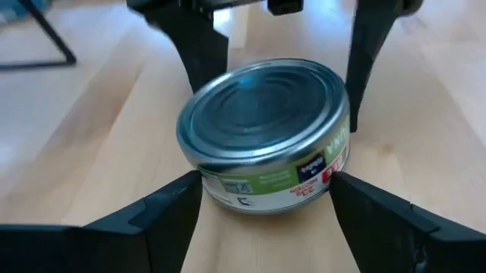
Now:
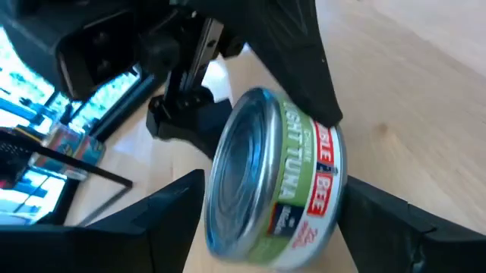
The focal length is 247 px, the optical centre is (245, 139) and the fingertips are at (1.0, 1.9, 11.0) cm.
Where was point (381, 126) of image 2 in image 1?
[389, 145]
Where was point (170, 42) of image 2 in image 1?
out of view
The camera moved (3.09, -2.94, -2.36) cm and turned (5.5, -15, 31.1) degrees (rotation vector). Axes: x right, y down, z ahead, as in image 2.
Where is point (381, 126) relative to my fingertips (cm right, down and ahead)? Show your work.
Same point in image 1: (389, 145)
Lens distortion: small
Without the rotation = (389, 145) rotated by (-5.5, 15, -31.1) degrees = (472, 61)
Parallax in x = 472 - 381 = 91 px
Pixels from centre = 472 - 245 = 227 px
Depth = (focal length * move right - pixels from centre * move ahead) / parallax = (247 * 3.09 - 227 * (-2.36)) / 91 = (763.23 - (-535.72)) / 91 = 1298.95 / 91 = 14.3 cm
Right of the camera = (x - centre x) * depth / focal length = (381 - 245) * 14.3 / 247 = 7.9 cm
Down from the camera = (y - centre y) * depth / focal length = (126 - 139) * 14.3 / 247 = -0.8 cm
Offset = (right, down, depth) - fingertips = (7.9, -0.8, 14.3) - (1.0, 1.9, 11.0) = (6.9, -2.7, 3.3) cm
Would closing now pinch that exact spot? no
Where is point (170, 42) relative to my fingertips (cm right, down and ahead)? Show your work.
Same point in image 1: out of view, so can't triangulate
Estimated depth: about 13.5 cm
Right of the camera = (x - centre x) * depth / focal length = (170 - 245) * 13.5 / 247 = -4.1 cm
Down from the camera = (y - centre y) * depth / focal length = (42 - 139) * 13.5 / 247 = -5.3 cm
Offset = (right, down, depth) - fingertips = (-4.1, -5.3, 13.5) - (1.0, 1.9, 11.0) = (-5.1, -7.2, 2.5) cm
Would closing now pinch that exact spot? no
